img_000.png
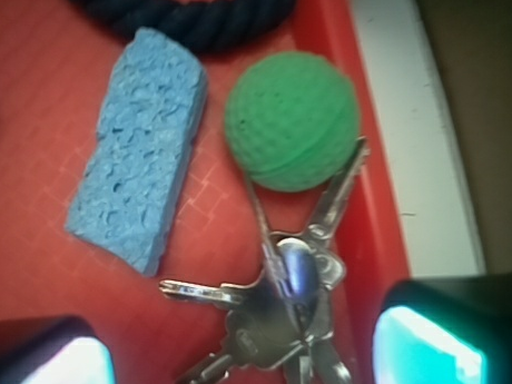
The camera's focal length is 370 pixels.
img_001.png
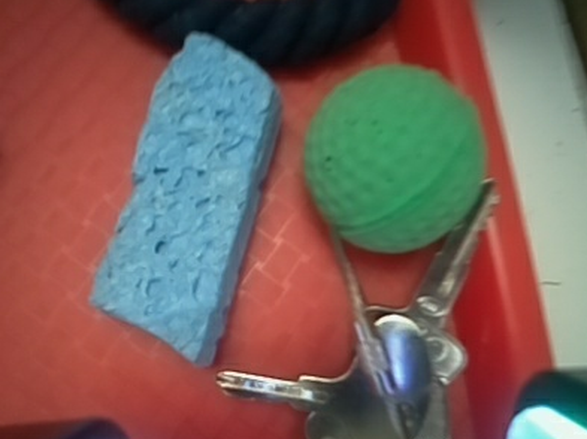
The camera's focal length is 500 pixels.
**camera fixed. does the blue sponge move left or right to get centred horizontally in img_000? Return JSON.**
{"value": "right"}

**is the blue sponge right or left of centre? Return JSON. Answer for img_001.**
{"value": "left"}

